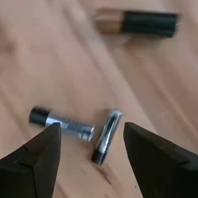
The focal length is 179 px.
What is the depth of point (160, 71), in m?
0.117
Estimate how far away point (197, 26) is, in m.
0.108
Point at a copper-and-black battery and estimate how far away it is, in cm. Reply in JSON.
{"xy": [135, 22], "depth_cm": 11.0}
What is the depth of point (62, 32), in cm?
12.7
